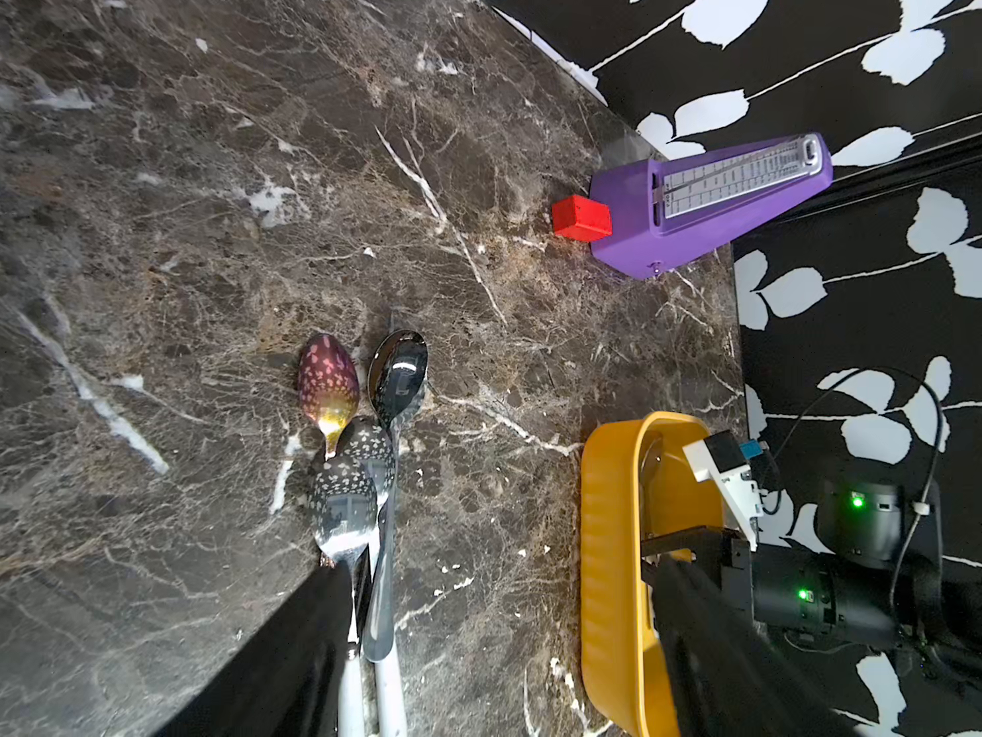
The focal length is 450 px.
### What distance lies between the small red block and the tips of the gripper? Tell me briefly.
The gap between the jaw tips and the small red block is about 14.3 in.

